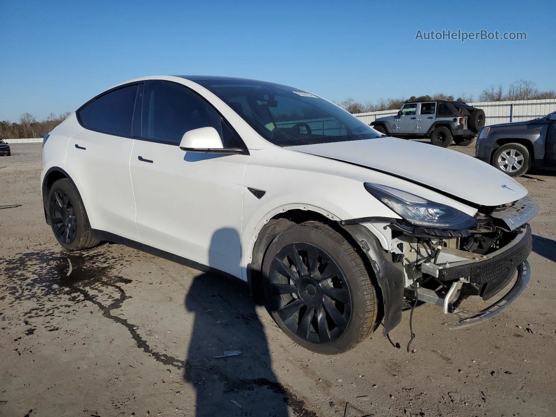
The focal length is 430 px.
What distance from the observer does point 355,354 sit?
276 cm

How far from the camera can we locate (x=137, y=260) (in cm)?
454

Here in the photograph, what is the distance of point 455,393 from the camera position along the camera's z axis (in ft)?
7.75

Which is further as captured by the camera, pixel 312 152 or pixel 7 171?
pixel 7 171

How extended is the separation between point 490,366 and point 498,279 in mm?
525

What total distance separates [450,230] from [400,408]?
0.96 m

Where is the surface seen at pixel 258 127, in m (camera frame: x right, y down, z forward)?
(-0.14, -0.57, 3.04)

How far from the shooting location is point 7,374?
2562mm

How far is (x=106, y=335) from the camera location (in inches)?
118

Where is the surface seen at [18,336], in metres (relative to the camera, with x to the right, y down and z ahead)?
(-1.79, 0.89, 2.99)

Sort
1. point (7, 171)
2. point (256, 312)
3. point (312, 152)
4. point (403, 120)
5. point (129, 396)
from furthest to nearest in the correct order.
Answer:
point (403, 120)
point (7, 171)
point (256, 312)
point (312, 152)
point (129, 396)

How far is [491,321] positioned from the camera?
3.17 metres

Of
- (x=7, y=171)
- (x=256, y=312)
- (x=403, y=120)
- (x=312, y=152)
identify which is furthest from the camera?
(x=403, y=120)

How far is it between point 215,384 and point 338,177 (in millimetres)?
1362

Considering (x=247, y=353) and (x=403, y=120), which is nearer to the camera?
(x=247, y=353)

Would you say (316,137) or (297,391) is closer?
(297,391)

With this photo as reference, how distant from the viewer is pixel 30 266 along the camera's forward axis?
174 inches

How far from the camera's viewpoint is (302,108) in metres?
3.61

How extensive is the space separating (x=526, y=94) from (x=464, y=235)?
4547 centimetres

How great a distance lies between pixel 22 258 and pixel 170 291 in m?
2.12

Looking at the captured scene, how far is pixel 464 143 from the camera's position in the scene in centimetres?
1806

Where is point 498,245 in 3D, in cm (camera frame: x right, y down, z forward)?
(144, 24, 282)

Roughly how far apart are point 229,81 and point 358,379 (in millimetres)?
2555
